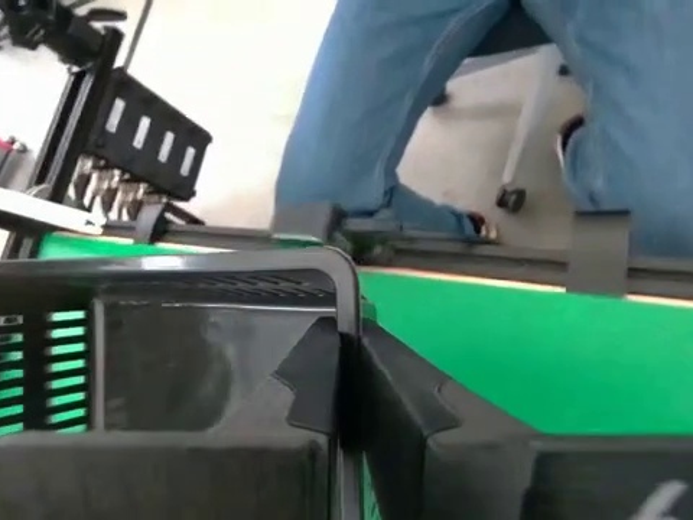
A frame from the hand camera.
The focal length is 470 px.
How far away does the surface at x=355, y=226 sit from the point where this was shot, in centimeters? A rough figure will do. 31 centimeters
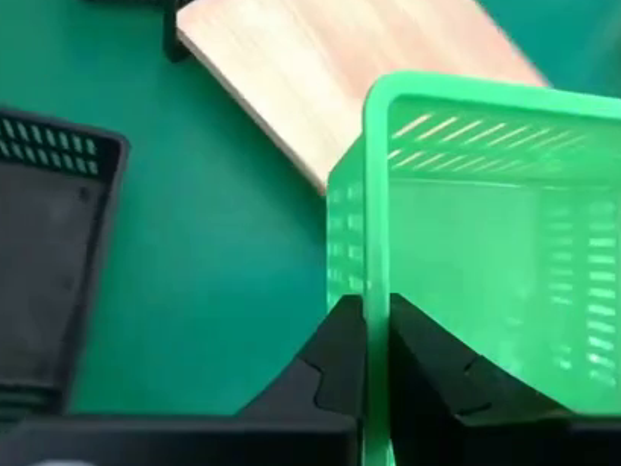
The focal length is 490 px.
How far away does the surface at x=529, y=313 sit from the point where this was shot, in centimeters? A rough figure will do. 19 centimeters
